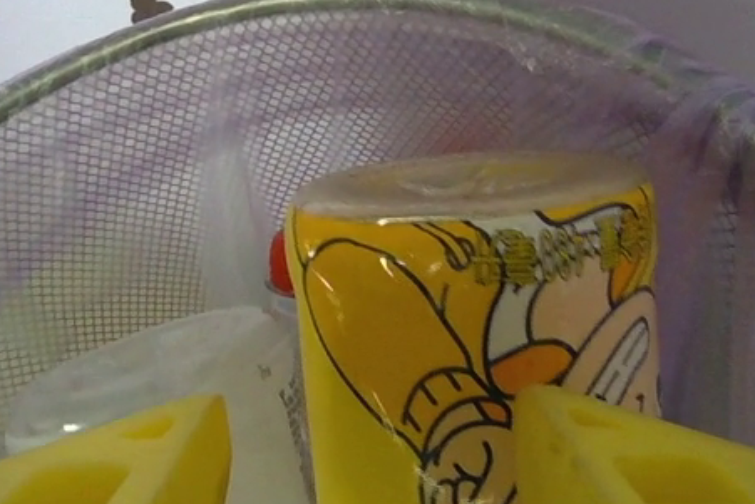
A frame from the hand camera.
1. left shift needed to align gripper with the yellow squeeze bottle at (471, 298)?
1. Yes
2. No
2. No
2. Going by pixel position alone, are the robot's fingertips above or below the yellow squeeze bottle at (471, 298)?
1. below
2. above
1. below
